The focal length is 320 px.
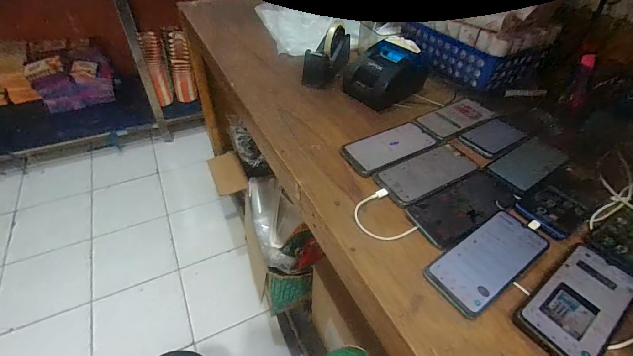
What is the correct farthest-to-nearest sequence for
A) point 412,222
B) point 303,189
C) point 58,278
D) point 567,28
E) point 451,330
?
point 58,278 → point 567,28 → point 303,189 → point 412,222 → point 451,330

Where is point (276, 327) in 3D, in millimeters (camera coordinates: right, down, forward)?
(-138, 511, 1092)

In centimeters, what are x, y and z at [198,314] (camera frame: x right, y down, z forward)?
(-41.3, 47.8, 112.0)

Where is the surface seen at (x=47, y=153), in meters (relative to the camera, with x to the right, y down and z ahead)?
(-1.330, -0.123, 1.583)

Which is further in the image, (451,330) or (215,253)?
(215,253)

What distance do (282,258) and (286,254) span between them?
1.6 centimetres

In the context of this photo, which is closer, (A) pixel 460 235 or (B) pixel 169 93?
(A) pixel 460 235

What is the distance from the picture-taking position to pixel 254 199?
39.94 inches

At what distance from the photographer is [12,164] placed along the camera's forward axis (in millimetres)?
1549

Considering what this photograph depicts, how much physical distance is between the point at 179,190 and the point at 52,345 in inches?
30.14

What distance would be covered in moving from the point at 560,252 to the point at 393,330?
252mm

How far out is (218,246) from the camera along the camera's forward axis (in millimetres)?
1336

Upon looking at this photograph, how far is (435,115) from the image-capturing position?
65.3 cm

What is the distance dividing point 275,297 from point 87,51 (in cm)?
171.7

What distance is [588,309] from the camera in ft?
1.19

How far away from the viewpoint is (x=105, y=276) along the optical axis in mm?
1231

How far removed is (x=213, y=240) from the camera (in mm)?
1352

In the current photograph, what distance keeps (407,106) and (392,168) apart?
223mm

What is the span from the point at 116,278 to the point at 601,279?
4.651ft

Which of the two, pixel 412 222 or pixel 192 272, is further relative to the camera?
pixel 192 272

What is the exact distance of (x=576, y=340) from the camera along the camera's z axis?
1.108 ft

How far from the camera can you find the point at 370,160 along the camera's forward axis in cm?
55.0

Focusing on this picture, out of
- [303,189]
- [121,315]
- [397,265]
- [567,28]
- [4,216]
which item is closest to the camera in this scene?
[397,265]
